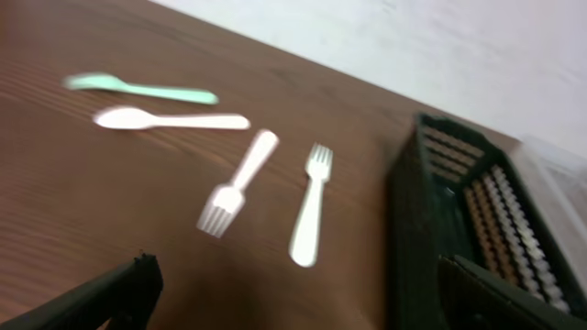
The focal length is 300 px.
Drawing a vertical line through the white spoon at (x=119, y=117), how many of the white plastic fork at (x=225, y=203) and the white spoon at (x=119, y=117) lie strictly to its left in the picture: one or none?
none

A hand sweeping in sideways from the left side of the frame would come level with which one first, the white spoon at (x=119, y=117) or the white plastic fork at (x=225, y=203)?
the white spoon

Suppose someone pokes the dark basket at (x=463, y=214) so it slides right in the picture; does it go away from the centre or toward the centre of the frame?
away from the centre

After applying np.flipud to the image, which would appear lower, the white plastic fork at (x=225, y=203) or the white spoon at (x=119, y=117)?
the white spoon

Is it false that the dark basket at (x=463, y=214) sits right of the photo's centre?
no

